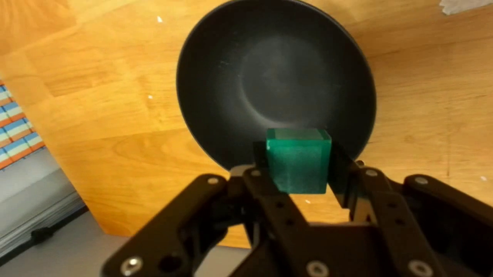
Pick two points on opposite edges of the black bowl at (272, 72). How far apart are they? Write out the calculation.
Actual size ≈ 17.1 cm
Opposite edges: (177, 89), (370, 72)
Size in pixels = √((370 − 177)² + (89 − 72)²) = 194 px
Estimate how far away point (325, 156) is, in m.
0.150
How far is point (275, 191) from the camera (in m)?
0.106
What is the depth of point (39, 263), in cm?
58.4
